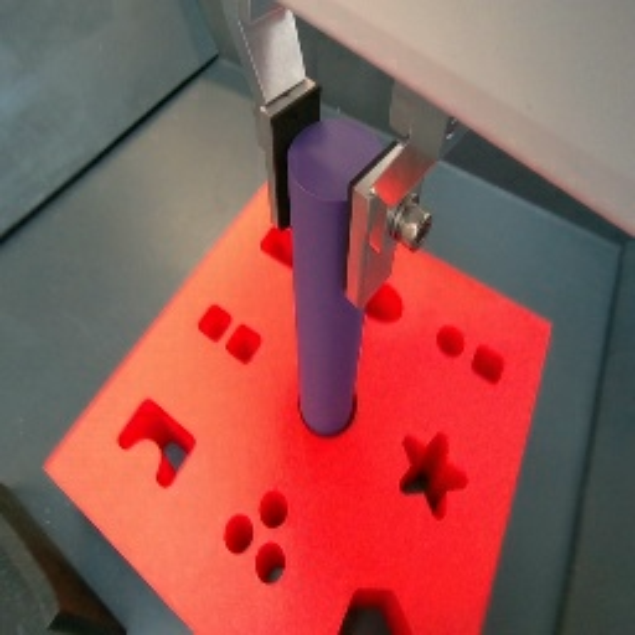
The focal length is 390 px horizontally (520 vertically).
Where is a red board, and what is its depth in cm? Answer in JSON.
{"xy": [197, 460], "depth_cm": 21.9}
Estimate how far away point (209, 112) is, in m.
0.461
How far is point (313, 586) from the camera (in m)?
0.189
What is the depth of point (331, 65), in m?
0.432
